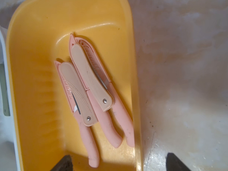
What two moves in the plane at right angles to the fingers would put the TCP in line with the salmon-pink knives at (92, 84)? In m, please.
0.039 left and 0.015 up
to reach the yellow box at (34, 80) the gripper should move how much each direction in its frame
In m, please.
0.131 left, 0.018 up and 0.121 forward
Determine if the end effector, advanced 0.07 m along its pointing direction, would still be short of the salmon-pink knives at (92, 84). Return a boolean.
true
